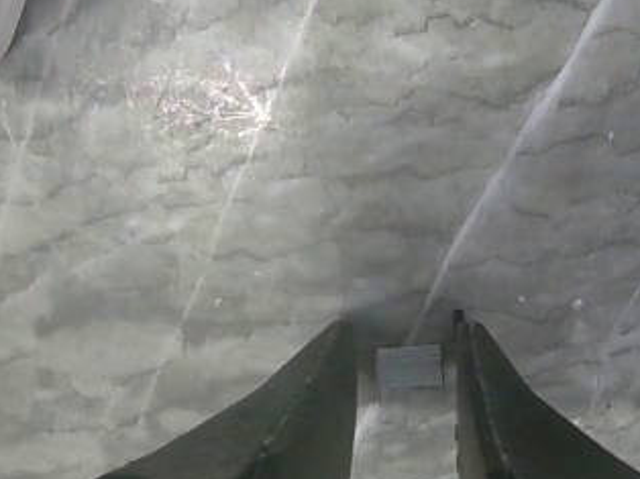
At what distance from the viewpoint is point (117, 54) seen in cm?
13.2

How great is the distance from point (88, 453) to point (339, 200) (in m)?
0.079

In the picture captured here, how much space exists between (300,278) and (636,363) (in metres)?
0.066

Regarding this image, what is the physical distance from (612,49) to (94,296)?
3.98 inches

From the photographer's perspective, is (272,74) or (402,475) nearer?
(272,74)

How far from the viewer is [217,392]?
0.161 m

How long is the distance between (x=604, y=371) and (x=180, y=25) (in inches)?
3.86

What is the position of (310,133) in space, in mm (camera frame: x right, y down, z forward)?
(-1, -17, 134)

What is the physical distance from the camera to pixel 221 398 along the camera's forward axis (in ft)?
0.530

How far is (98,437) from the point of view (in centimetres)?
17.0

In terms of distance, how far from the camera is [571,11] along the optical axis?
0.119 meters

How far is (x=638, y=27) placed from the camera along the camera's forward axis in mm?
119

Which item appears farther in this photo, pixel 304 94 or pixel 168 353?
pixel 168 353

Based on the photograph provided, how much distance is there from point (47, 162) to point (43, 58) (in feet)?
0.059

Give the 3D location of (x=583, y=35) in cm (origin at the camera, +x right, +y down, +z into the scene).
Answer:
(4.1, -3.2, 12.1)

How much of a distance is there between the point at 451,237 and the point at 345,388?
32 mm

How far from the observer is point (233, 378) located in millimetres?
159

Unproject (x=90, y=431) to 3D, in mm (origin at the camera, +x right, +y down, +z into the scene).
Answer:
(-46, 39, 169)

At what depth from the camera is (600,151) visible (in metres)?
0.129

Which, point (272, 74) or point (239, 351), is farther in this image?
point (239, 351)

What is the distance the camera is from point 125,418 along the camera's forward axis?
0.546 ft
